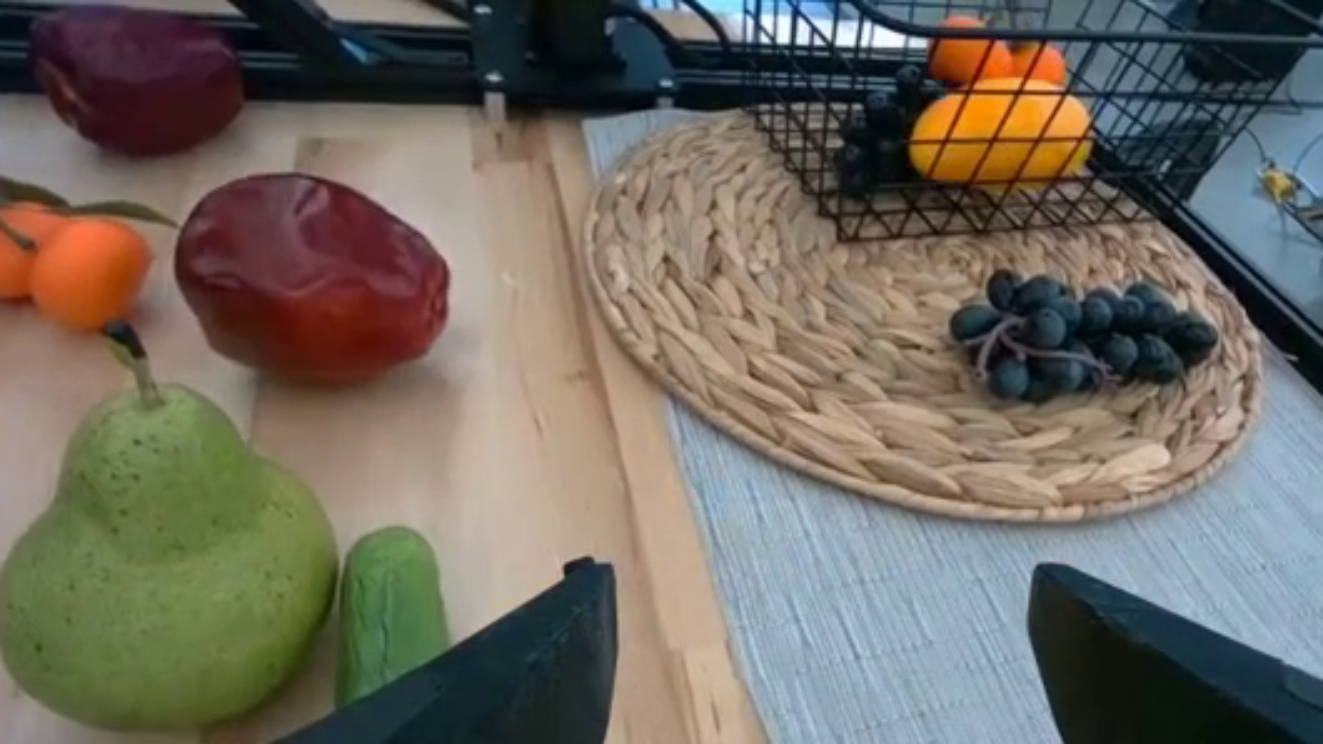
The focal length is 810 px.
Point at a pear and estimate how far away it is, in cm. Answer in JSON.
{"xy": [153, 562], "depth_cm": 19.6}
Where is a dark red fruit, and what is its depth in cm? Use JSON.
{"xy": [315, 270], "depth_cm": 28.2}
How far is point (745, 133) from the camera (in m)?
0.515
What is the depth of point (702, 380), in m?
0.352
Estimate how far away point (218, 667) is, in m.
0.206
